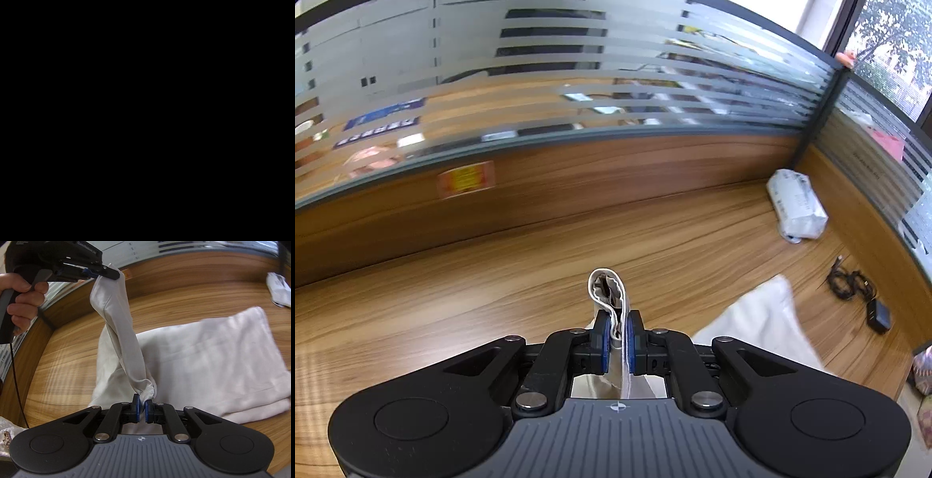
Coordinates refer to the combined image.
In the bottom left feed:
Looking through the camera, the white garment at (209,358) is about 22 centimeters away.
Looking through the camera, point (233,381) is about 18 centimeters away.
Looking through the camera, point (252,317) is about 20 centimeters away.
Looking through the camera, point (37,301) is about 14 centimeters away.
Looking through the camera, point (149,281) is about 41 centimeters away.
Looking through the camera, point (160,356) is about 25 centimeters away.
